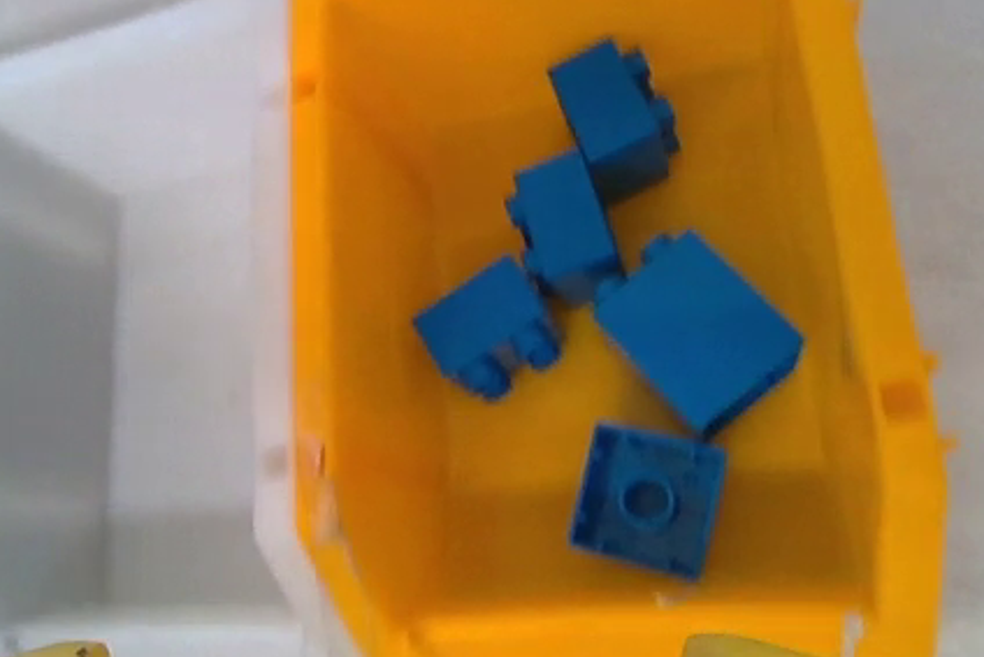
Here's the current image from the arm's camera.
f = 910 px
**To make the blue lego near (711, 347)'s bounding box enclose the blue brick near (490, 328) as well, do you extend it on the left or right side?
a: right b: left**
b

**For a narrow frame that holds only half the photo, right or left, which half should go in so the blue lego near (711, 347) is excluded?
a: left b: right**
a

